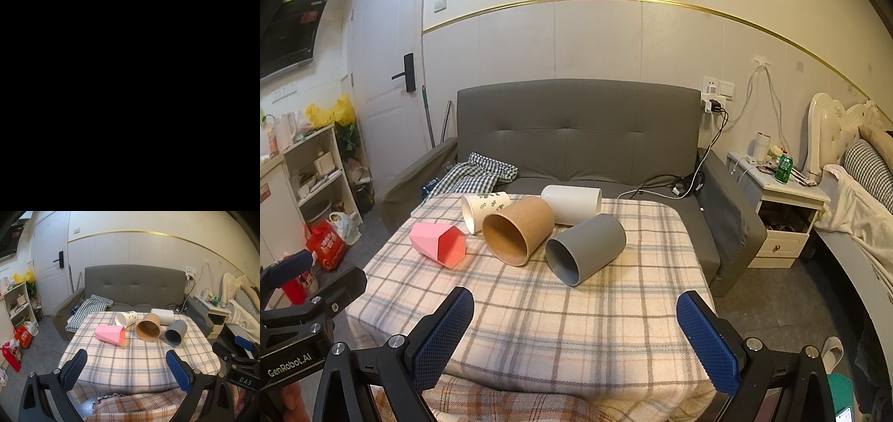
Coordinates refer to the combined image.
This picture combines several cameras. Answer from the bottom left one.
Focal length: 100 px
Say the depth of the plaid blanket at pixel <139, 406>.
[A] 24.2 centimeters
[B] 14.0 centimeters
B

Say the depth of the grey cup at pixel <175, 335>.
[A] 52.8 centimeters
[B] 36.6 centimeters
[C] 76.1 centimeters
B

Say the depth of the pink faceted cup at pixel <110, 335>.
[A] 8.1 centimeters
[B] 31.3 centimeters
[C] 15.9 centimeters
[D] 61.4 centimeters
B

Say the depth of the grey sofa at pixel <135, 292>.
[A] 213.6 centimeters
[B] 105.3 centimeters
B

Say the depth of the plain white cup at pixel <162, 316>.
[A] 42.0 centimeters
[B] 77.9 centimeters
A

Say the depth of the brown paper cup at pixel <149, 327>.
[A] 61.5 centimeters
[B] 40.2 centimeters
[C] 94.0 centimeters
B

